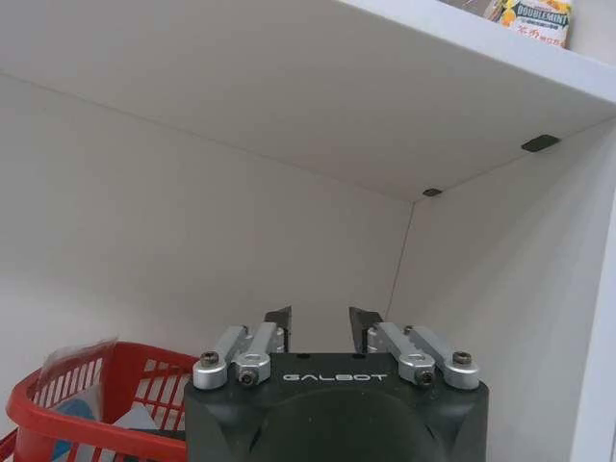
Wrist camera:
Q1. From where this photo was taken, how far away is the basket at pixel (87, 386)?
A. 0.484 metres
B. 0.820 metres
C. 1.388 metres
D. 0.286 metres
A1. D

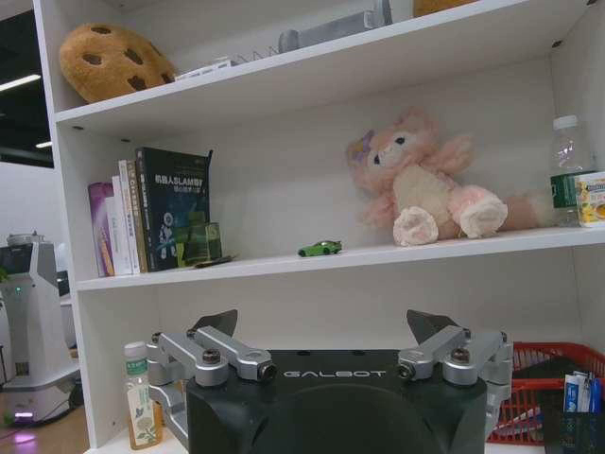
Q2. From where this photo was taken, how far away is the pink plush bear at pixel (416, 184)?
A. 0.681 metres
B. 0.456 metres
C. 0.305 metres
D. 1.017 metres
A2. A

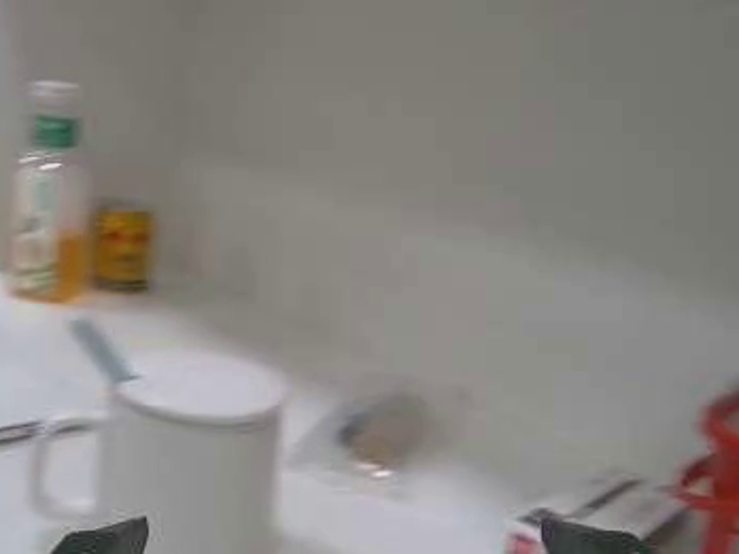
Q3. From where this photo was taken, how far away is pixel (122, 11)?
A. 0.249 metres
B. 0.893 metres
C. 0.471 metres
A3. B

